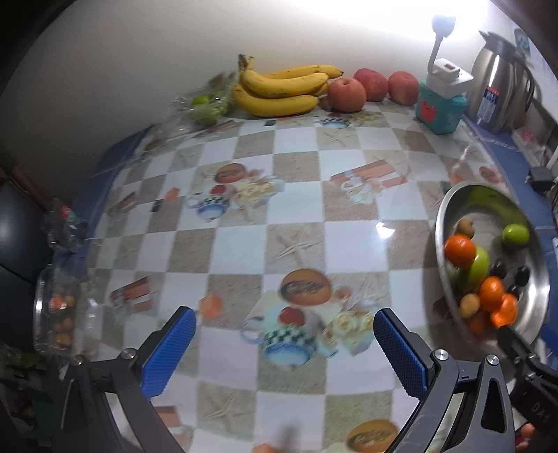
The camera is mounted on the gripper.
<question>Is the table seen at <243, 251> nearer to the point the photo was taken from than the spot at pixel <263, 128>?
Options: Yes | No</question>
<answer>Yes</answer>
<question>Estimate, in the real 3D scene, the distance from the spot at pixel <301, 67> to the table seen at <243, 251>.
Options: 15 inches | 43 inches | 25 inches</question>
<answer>15 inches</answer>
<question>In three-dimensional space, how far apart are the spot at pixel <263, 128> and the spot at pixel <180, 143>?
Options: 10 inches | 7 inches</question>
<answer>7 inches</answer>
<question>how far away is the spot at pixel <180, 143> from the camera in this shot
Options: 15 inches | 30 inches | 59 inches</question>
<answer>15 inches</answer>
